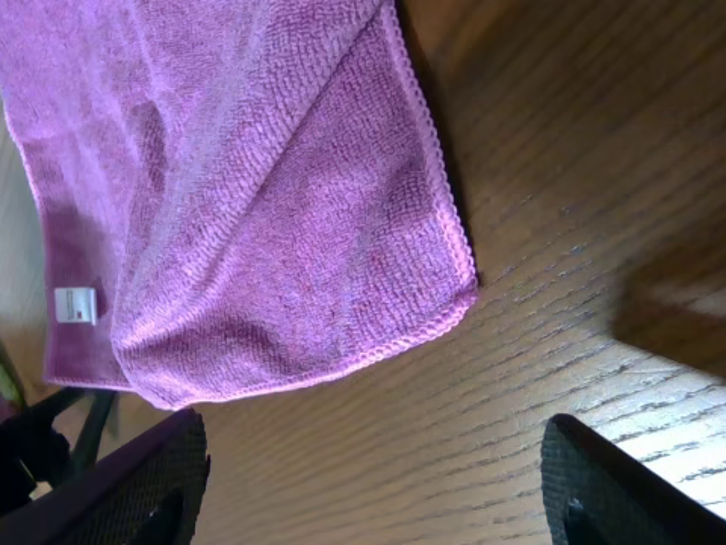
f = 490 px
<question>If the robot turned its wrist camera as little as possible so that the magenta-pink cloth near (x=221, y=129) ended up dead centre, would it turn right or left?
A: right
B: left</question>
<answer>B</answer>
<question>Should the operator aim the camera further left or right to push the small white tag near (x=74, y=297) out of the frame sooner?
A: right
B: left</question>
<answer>A</answer>
